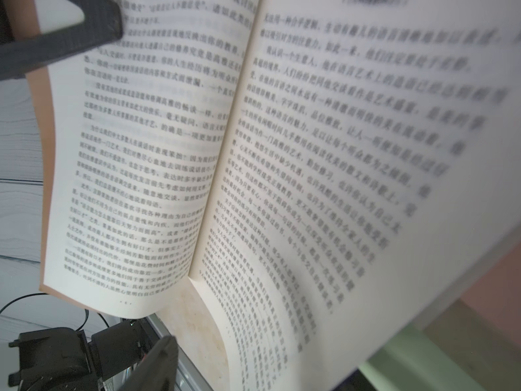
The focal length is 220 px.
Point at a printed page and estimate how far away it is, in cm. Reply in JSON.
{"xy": [143, 96], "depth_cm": 11.3}
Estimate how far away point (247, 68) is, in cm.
11.6
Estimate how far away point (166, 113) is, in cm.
11.6
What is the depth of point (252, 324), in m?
0.150
